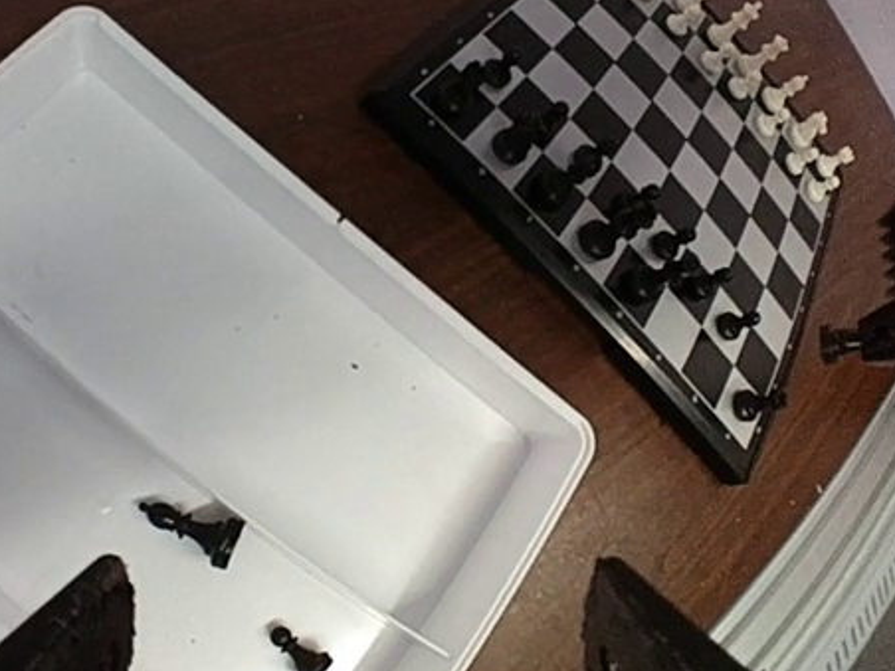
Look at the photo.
How far must I push the gripper forward so the fingertips line up with the board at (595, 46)? I need it in cm. Number only.
31.1

Tell me the horizontal and vertical moves to align the end effector with the board. I need it in cm. Number only. Use signs: + is right and up.
[13.4, 4.9]

How far am I from the black pawn at (311, 664), measured at the fingertips? I need it in cm. Number only.
15.2

